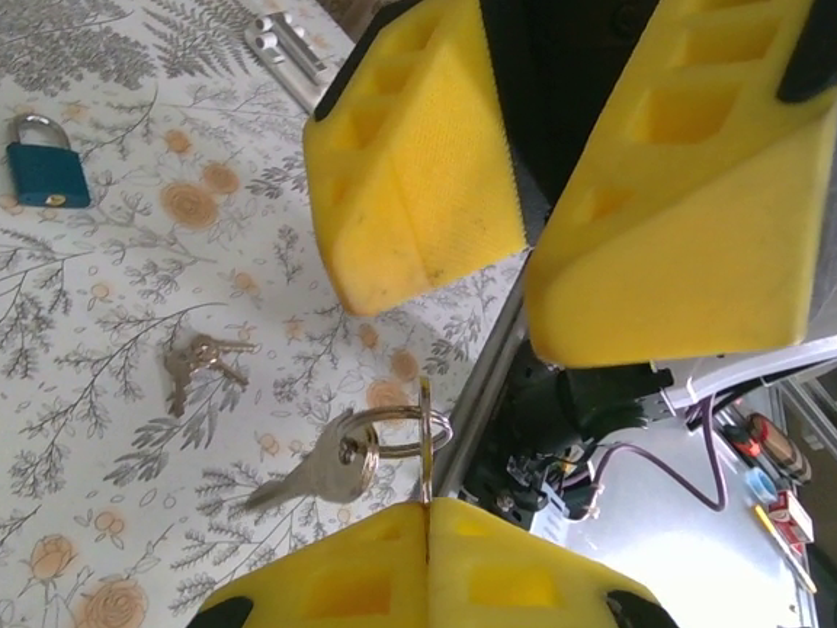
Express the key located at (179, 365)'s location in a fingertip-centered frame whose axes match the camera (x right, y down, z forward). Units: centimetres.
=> (-14.7, -0.9, 24.7)
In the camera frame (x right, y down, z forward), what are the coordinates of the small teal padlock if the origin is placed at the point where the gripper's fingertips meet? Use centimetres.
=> (-21.8, -12.2, 23.3)
